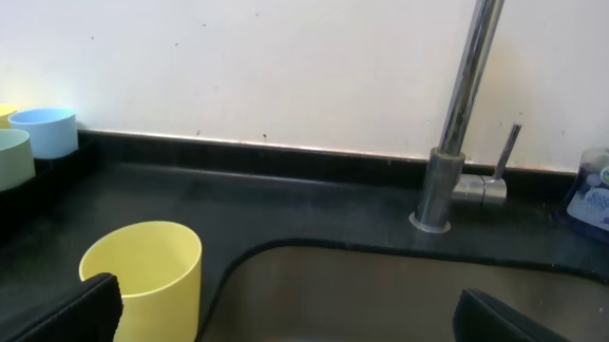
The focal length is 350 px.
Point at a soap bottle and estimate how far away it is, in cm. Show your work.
Position in the image: (595, 201)
Endpoints: (595, 148), (595, 238)
Apparent span = 238 − 148 = 90 px
Actual span ≈ 10.7 cm
Depth = focal length × actual span ÷ apparent span = 350 × 10.7 ÷ 90 = 41.6 cm
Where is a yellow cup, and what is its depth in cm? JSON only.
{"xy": [149, 252], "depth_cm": 26.1}
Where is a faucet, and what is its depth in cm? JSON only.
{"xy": [450, 186], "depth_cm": 37.9}
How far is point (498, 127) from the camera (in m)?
0.461
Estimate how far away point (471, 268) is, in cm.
36.7
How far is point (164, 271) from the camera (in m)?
0.267
